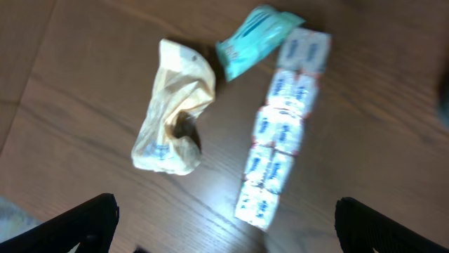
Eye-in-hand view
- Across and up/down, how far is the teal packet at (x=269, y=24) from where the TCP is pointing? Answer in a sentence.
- In the plane perpendicular to the gripper's axis, the tool must move to align with the teal packet at (x=269, y=24) by 6.1 centimeters right and 6.0 centimeters up.
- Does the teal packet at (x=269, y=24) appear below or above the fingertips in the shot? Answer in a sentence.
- The teal packet at (x=269, y=24) appears above the fingertips in the shot.
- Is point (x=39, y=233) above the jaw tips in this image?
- No.
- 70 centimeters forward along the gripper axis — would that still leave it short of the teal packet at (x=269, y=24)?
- No.
